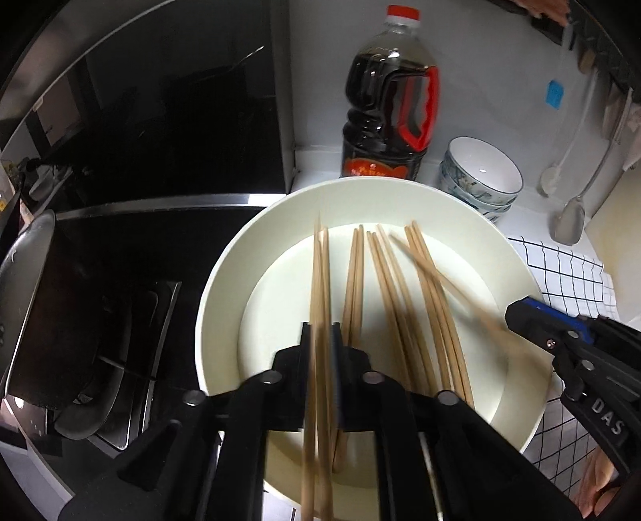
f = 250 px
the surface at (335, 112) or the surface at (343, 476) nearer camera: The surface at (343, 476).
camera-to-plate at (224, 281) distance: 174 millimetres.
estimated depth of the surface at (485, 296): 216 millimetres.
